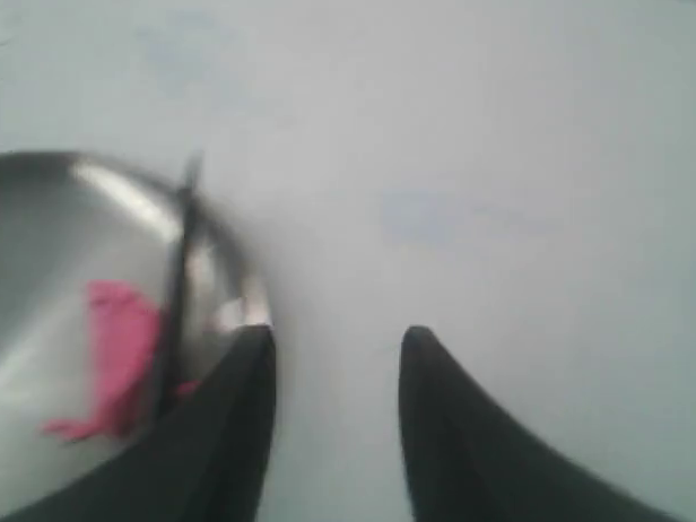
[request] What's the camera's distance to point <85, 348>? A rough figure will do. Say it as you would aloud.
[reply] Two hundred eighty-five millimetres
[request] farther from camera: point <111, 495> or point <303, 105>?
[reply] Point <303, 105>
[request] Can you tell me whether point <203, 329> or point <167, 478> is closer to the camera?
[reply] Point <167, 478>
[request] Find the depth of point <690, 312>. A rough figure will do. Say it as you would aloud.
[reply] Three hundred fifty-eight millimetres
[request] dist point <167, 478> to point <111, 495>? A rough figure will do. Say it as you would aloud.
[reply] Six millimetres
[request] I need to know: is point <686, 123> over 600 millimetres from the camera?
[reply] No
